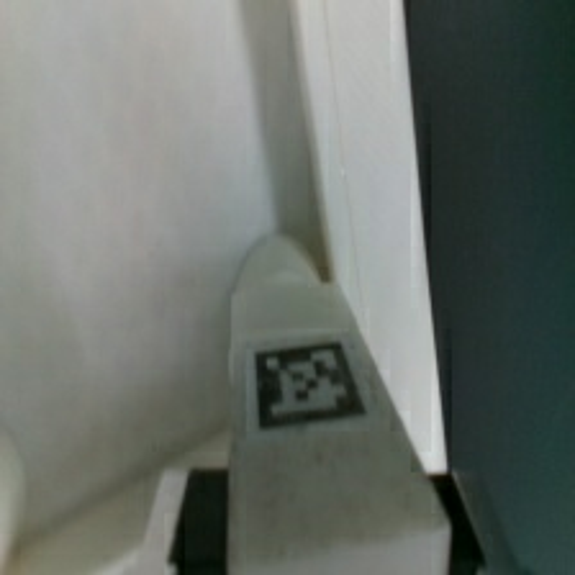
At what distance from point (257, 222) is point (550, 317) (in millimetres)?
121

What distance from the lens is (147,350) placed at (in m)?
0.146

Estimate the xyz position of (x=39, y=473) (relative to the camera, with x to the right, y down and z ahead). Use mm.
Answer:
(-93, 39, 150)

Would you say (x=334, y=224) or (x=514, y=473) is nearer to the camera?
(x=334, y=224)

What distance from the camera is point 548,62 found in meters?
0.146

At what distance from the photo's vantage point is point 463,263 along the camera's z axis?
0.156 m

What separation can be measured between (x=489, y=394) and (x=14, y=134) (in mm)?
182

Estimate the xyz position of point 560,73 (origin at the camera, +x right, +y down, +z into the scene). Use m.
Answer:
(0.098, -0.043, 0.147)

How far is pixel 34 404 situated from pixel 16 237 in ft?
0.113

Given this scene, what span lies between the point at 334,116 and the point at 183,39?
2.06 inches

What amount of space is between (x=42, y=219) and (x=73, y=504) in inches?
2.42

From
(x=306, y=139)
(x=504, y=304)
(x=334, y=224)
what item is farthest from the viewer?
(x=504, y=304)

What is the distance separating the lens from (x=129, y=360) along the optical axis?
0.146 meters

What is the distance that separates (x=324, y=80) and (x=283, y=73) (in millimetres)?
27

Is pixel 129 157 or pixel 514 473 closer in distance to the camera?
pixel 129 157

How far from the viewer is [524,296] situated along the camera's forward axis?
162 millimetres

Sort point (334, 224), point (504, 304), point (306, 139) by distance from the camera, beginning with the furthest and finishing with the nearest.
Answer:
point (504, 304) > point (306, 139) > point (334, 224)

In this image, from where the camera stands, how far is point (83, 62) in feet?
0.418

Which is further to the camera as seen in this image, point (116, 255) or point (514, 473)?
point (514, 473)

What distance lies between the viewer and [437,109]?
14.4cm

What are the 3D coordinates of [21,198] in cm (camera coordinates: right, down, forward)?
(-8.8, -1.5, 13.3)

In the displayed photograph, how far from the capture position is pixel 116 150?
133 mm

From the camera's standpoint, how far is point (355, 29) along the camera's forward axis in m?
0.109
